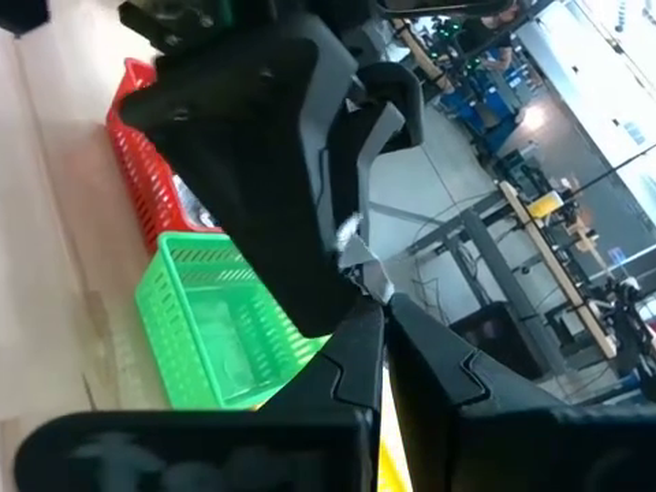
> Roughly how far is the spot at pixel (294, 264) from the spot at pixel (0, 131) in the actual scene (cm)? No need to be exact.
27
> Say the depth of the spot at pixel (591, 249). Give it in cm. No need to be exact.
350
> Calculate the distance from the spot at pixel (215, 93) to the spot at pixel (409, 40). Give it in cm. No need to be exact.
346
> What's the distance from my viewpoint to the spot at pixel (607, 192) (cm)? No need to be exact.
354
> So how far away from us is the spot at pixel (294, 264) in this picture (cm)? No need to be exact.
12
> How much greater is the camera distance to the spot at pixel (409, 40) than to the spot at pixel (48, 107) (cm)? No need to be exact.
286
> Determine whether the spot at pixel (215, 93) is positioned at a distance of less than 20 centimetres from the camera.
yes
